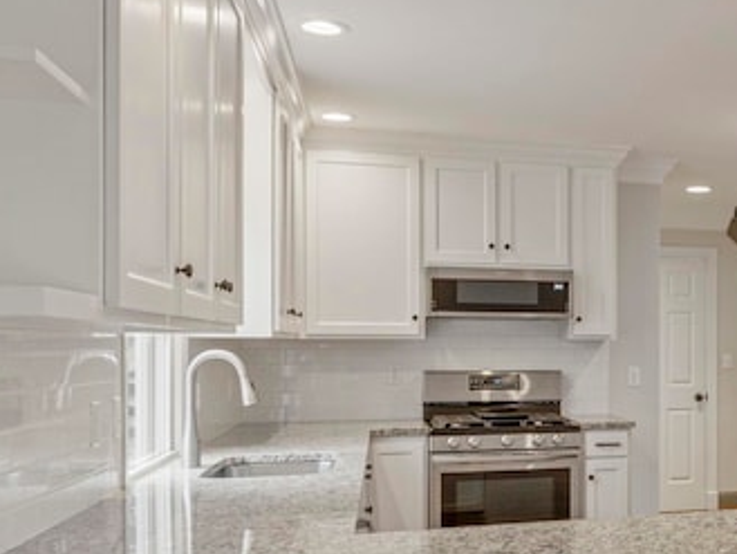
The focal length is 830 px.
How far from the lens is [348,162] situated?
4.38 metres

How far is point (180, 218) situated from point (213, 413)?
2340 mm

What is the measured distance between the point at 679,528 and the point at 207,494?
131 cm

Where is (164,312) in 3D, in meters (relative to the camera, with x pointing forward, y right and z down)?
(1.45, -0.33, 0.06)

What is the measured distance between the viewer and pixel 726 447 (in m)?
6.55

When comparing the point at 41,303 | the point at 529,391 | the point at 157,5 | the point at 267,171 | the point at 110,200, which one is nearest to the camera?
the point at 41,303

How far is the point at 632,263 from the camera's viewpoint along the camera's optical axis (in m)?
4.92

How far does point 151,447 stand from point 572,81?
2147mm

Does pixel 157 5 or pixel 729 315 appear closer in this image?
pixel 157 5

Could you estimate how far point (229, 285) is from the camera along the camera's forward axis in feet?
7.04

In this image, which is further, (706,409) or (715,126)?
(706,409)

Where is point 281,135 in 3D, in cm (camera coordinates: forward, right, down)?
(335, -34, -56)

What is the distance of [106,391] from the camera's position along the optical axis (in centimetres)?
220

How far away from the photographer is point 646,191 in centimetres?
493

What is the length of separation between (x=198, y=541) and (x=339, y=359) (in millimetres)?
2979

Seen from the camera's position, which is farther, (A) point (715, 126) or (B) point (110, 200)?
(A) point (715, 126)

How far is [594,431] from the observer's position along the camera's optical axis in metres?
4.22

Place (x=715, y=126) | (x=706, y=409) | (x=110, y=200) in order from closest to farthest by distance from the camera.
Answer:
(x=110, y=200), (x=715, y=126), (x=706, y=409)

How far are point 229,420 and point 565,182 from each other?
2140 mm

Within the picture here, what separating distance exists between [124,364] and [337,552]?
1.13 meters

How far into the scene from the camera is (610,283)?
4.50 metres

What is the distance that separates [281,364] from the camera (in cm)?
461

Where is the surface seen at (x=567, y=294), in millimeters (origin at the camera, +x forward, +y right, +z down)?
(4442, 1089, 98)
